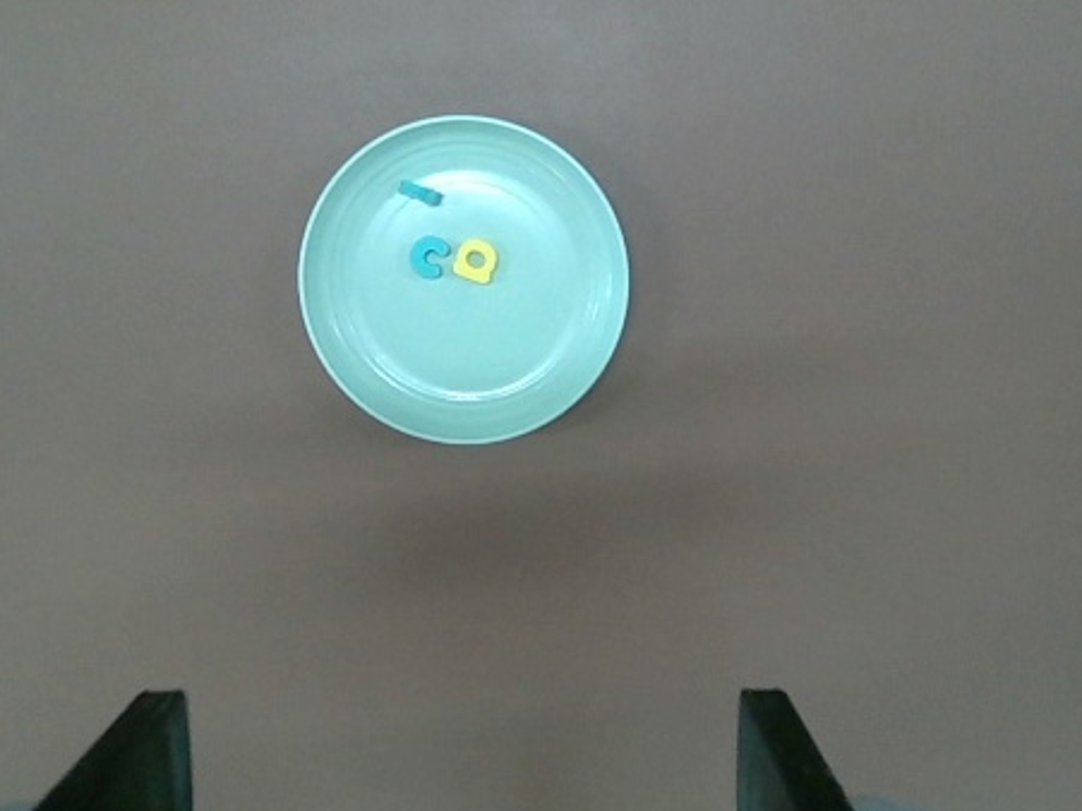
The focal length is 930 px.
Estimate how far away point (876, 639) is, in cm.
62.4
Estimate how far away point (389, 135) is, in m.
0.54
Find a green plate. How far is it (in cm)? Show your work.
Location: (363, 373)
Endpoints: (298, 280), (629, 280)
Size in pixels = 629 - 298 = 331 px
True size: about 19.8 cm
Depth = focal length * true size / size in pixels = 930 * 19.8 / 331 = 55.6 cm
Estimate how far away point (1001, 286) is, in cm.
58.1
